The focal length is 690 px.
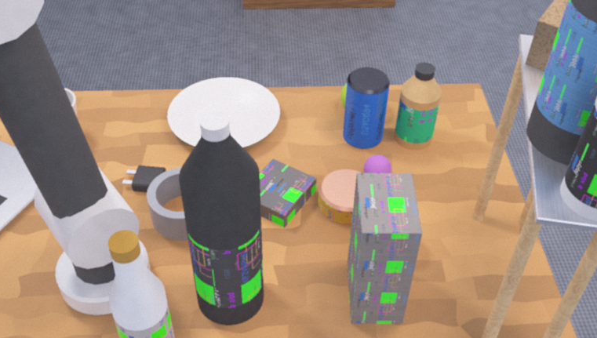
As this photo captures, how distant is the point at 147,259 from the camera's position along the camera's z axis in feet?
3.032

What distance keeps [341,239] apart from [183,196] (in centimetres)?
31.4

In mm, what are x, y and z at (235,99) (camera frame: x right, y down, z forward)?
(-109, -120, 1204)

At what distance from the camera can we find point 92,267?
0.834m

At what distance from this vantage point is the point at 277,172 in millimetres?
1048

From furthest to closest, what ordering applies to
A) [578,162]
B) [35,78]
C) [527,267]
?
[527,267] → [35,78] → [578,162]

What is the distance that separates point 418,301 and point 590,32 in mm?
456

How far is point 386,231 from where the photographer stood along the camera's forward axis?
0.767 metres

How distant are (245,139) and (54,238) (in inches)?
13.04

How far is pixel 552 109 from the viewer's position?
651 mm

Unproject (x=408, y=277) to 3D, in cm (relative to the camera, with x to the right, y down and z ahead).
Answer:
(13.1, 12.9, 82.4)

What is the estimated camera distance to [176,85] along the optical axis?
104.30 inches

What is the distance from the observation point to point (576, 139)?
0.651m

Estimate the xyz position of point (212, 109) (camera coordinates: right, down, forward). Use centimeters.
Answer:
(-14.8, -10.2, 118.6)

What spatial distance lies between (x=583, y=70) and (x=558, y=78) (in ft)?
0.094

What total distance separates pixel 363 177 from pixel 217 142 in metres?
0.205

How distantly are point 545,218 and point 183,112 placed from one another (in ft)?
2.291

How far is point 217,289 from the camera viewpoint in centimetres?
83.7

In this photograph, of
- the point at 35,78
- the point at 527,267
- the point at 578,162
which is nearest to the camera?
the point at 578,162

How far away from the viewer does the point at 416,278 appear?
948 millimetres

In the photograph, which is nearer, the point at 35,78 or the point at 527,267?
the point at 35,78

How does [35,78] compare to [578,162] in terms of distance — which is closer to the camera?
[578,162]
